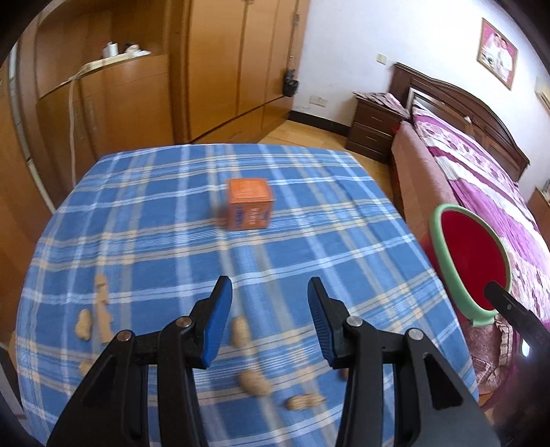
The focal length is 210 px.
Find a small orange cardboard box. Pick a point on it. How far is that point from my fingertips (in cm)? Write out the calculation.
Where the fingertips would meet: pixel (272, 282), depth ≈ 13.1 cm
Small orange cardboard box: pixel (251, 199), depth ≈ 22.1 cm
Forward = object depth - fingertip depth = 22.1 - 13.1 = 9.0 cm
Right of the fingertips ≈ -2.2 cm
Down from the fingertips ≈ -6.4 cm
Distance = √(forward² + right² + down²) = √(9.0² + (-2.2)² + (-6.4)²) = 11.3 cm
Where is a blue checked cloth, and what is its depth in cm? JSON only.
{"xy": [140, 221], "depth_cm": 23.4}
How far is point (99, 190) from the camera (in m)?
0.26
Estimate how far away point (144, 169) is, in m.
0.31
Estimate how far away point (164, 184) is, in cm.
28.8
